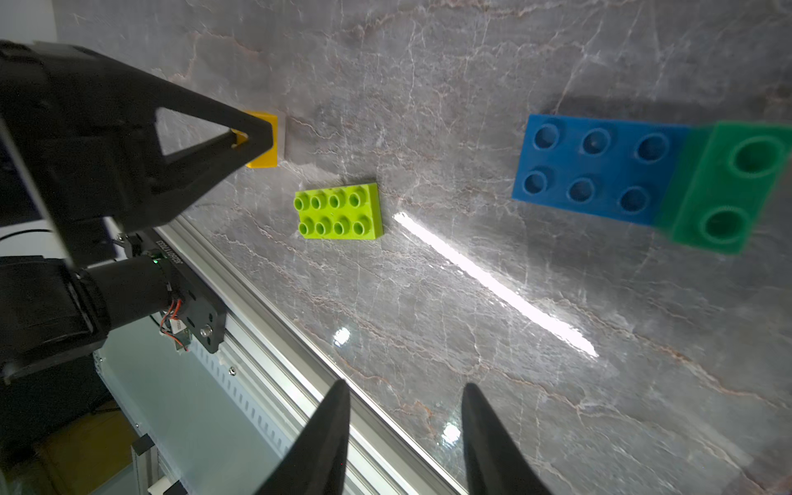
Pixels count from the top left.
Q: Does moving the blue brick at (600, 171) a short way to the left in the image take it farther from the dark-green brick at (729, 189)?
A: yes
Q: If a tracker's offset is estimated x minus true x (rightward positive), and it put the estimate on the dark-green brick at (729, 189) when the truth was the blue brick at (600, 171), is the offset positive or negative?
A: positive
